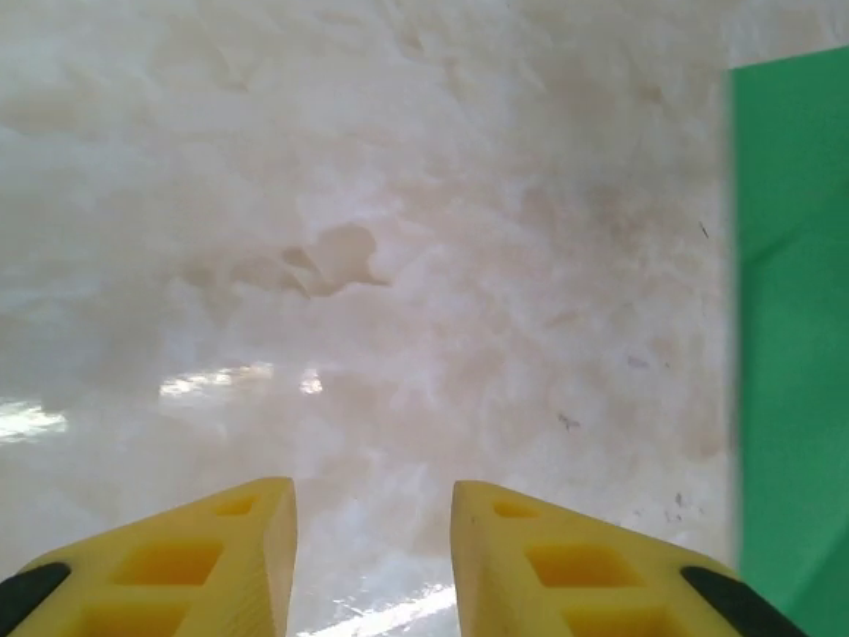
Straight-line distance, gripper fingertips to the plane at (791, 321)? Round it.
Looks like 13 in.

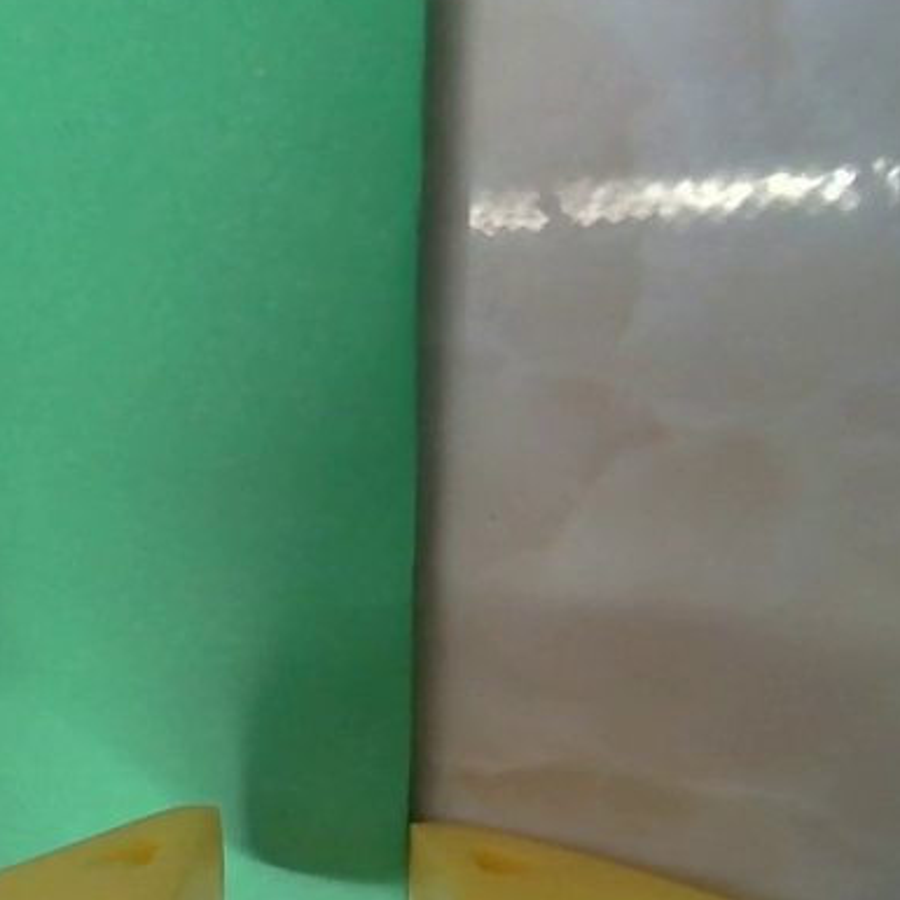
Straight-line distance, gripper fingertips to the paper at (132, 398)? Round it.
Looks like 2 in.

